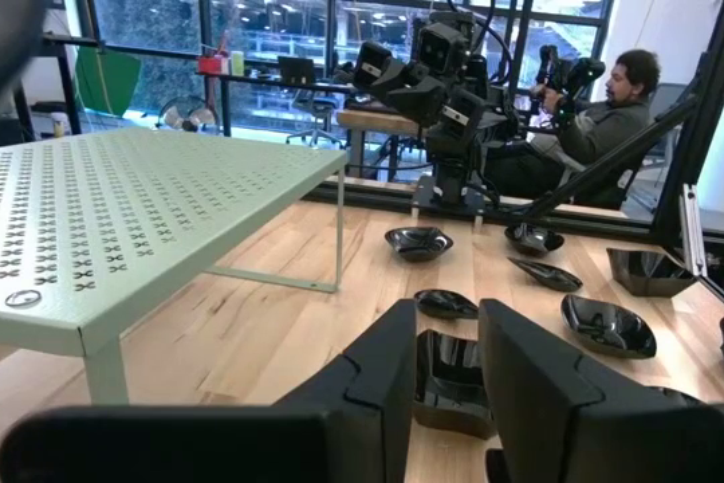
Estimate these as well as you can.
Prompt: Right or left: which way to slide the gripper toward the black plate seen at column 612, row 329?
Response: Right

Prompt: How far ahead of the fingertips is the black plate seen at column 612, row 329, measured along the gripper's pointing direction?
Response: 10.5 inches

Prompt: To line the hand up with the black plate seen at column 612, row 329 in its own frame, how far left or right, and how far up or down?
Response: 7.2 inches right and 6.4 inches down

